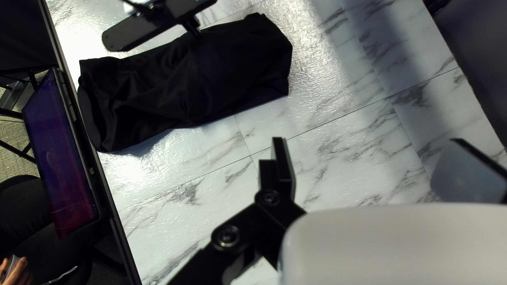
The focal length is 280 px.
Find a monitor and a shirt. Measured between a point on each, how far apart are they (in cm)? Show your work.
Monitor: at (60, 158), depth ≈ 61.5 cm
Shirt: at (185, 85), depth ≈ 57.3 cm
Gap in the image plane ≈ 32.4 cm
Depth gap = 61.5 - 57.3 = 4.2 cm
Total distance = √(gap in the image plane² + depth gap²) = √(32.4² + 4.2²) = 32.7 cm
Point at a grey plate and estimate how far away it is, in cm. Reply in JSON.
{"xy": [465, 174], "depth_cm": 12.8}
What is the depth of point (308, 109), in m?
0.581
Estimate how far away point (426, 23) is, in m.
0.580
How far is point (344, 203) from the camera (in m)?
0.553
